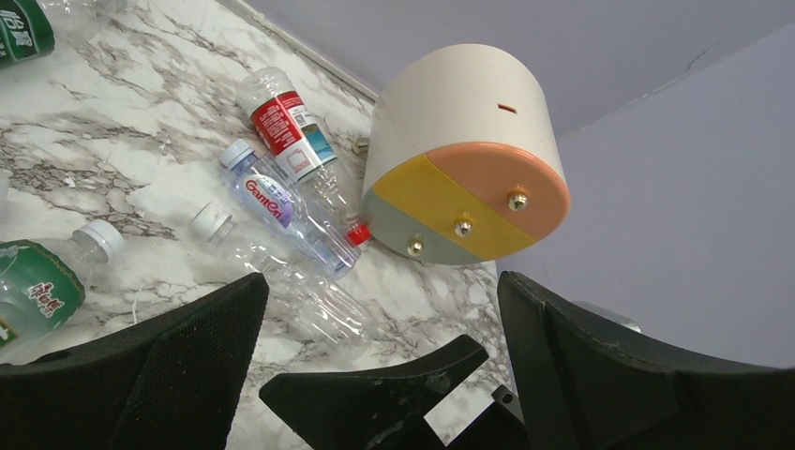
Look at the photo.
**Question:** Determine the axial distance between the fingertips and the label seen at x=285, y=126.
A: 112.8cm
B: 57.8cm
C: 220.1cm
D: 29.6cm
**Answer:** D

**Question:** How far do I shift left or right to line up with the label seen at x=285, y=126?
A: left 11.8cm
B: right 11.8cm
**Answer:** A

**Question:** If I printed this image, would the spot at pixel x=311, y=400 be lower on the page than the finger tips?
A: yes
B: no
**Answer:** A

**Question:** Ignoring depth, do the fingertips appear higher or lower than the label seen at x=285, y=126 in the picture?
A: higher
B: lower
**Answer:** B

